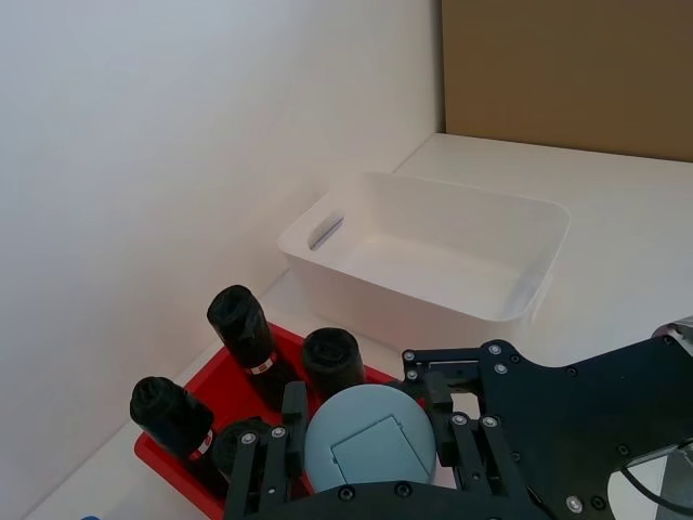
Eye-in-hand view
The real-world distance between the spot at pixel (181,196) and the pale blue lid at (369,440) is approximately forty centimetres.
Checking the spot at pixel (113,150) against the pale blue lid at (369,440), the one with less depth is the pale blue lid at (369,440).
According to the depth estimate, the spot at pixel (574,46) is seventy centimetres from the camera.
